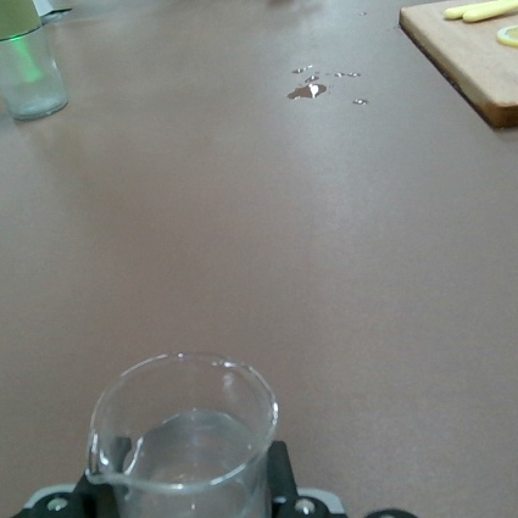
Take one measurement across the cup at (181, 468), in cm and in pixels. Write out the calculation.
Real size ≈ 5.3 cm
Edges: (87, 462), (266, 475)
Size in the image = √((266 - 87)² + (475 - 462)²) = 179 px
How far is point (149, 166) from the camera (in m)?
0.400
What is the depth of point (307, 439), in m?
0.193
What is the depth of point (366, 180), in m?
0.333
